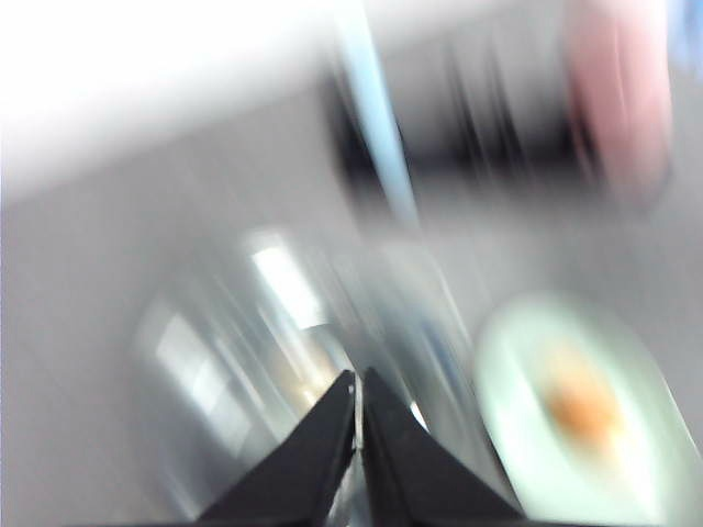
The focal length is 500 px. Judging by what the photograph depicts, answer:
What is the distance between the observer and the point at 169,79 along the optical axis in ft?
2.31

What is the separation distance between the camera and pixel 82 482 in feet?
1.54

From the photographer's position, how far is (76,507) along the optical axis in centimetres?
45.6

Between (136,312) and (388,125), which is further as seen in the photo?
(136,312)

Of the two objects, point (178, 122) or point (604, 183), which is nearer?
point (604, 183)

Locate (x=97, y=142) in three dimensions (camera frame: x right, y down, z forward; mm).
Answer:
(-376, -169, 703)

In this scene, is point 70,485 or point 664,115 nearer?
point 70,485

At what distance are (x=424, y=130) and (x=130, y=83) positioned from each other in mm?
413

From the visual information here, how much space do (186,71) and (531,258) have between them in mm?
541

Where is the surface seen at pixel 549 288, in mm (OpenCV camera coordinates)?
(230, 32, 626)

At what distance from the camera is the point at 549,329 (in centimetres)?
59.4

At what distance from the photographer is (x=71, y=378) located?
0.53 meters

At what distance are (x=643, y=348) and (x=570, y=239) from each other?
0.532ft

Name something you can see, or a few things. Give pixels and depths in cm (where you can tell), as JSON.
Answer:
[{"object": "steamer", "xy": [254, 363]}, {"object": "potato", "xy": [582, 410], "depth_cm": 53.8}]

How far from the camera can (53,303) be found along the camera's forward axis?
574 millimetres

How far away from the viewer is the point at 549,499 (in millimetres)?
487

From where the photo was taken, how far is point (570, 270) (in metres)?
0.64

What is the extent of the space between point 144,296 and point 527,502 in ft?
1.54
